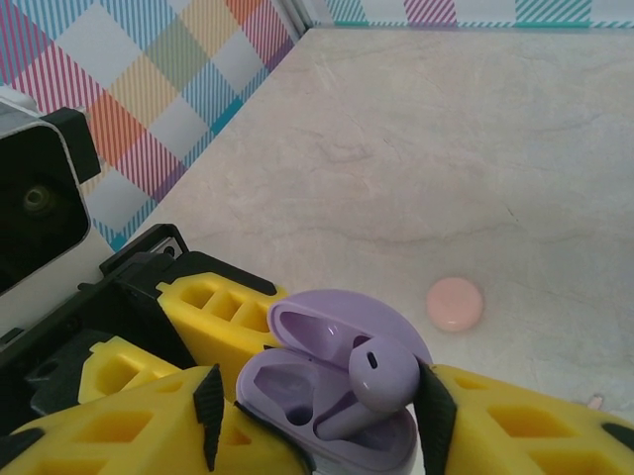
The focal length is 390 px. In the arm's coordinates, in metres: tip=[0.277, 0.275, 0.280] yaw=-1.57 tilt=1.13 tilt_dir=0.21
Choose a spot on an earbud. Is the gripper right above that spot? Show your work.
Earbud: pixel (383, 370)
Spot straight below the gripper: (326, 390)
Offset right in the image ≈ 0.018 m
Offset up in the image ≈ 0.000 m
Image right, in the arm's axes = (cos(yaw), sin(yaw)) = (cos(-1.57), sin(-1.57)) = (0.001, -1.000)
Image up, in the arm's axes = (-sin(yaw), cos(yaw)) = (1.000, 0.001)
Move = offset right × image right + offset up × image up = 0.018 × (0.001, -1.000) + 0.000 × (1.000, 0.001) = (0.000, -0.018) m
New position = tip + move = (0.277, 0.275) + (0.000, -0.018) = (0.277, 0.257) m
Distance to move = √(0.000² + (-0.018)²) = 0.018 m
Lined up (within 0.02 m)? 0.018 < 0.02, so yes
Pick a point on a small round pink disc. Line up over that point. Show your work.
Small round pink disc: pixel (454, 301)
Spot straight below the gripper: (326, 390)
Offset right in the image ≈ 0.024 m
Offset up in the image ≈ 0.130 m
Image right, in the arm's axes = (cos(yaw), sin(yaw)) = (cos(-1.57), sin(-1.57)) = (0.001, -1.000)
Image up, in the arm's axes = (-sin(yaw), cos(yaw)) = (1.000, 0.001)
Move = offset right × image right + offset up × image up = 0.024 × (0.001, -1.000) + 0.130 × (1.000, 0.001) = (0.130, -0.024) m
New position = tip + move = (0.277, 0.275) + (0.130, -0.024) = (0.407, 0.251) m
Distance to move = √(0.130² + (-0.024)²) = 0.132 m
Lined up before the move (within 0.02 m)? 0.132 ≥ 0.02, so no
